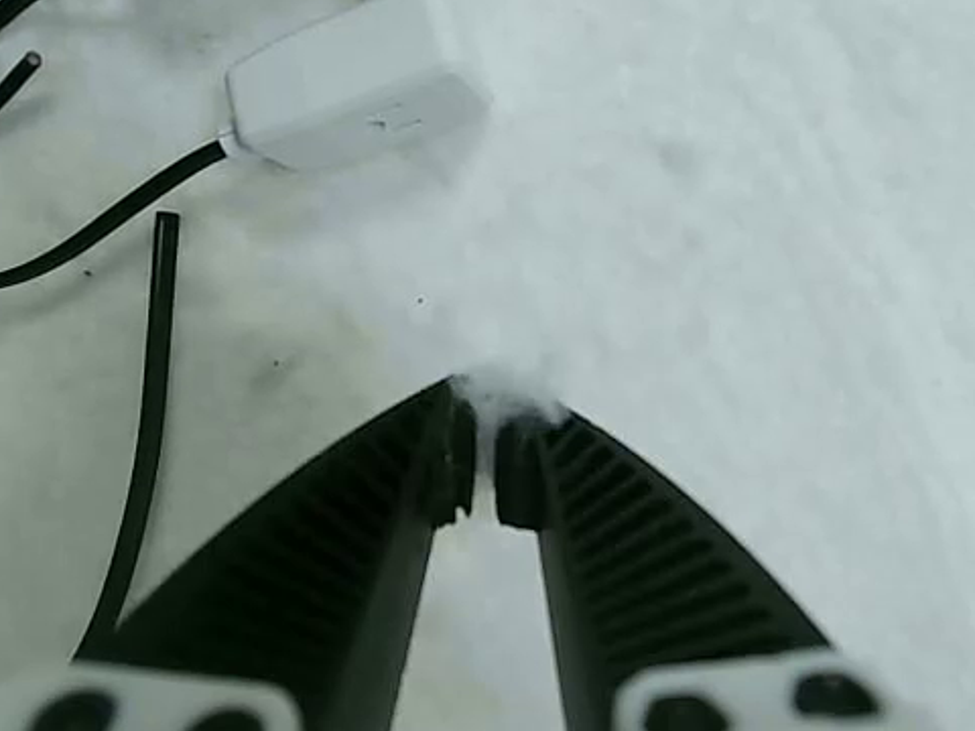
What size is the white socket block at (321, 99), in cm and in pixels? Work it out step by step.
True span: about 5.0 cm
Opposite edges: (233, 133), (463, 45)
Span in pixels = sqrt((463 - 233)^2 + (133 - 45)^2) = 246 px
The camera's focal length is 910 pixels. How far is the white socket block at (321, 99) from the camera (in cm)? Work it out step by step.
Depth = focal length * true span / span in pixels = 910 * 5.0 / 246 = 18.5 cm
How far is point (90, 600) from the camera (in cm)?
21.2
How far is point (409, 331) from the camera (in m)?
0.20
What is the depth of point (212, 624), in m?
0.09
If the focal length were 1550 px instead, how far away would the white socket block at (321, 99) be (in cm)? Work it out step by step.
Depth = focal length * true span / span in pixels = 1550 * 5.0 / 246 = 31.5 cm
